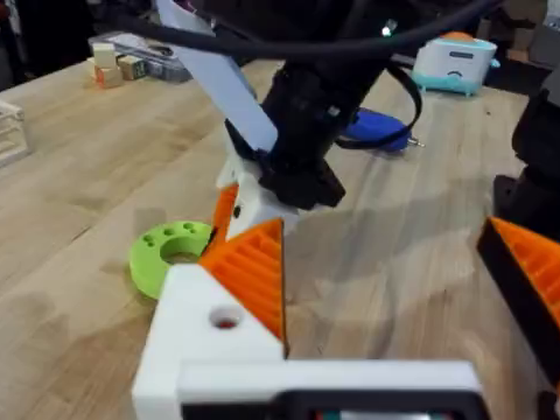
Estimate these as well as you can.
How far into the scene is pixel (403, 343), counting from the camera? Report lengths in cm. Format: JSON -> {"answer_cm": 33.9}
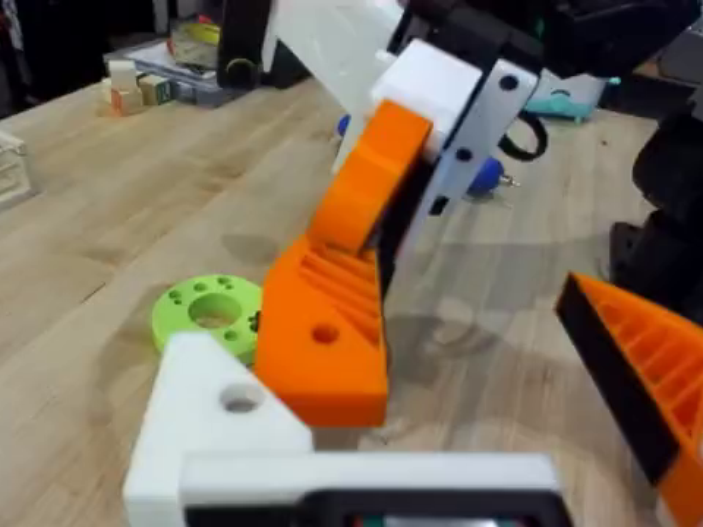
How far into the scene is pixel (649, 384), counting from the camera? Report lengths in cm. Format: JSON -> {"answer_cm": 13.3}
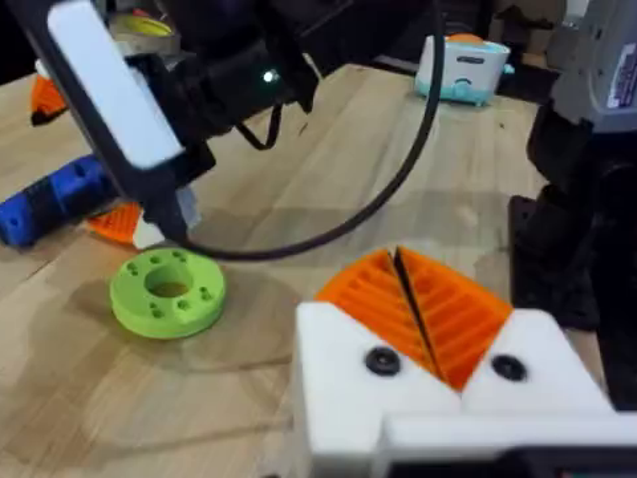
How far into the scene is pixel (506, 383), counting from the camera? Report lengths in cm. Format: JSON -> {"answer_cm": 11.4}
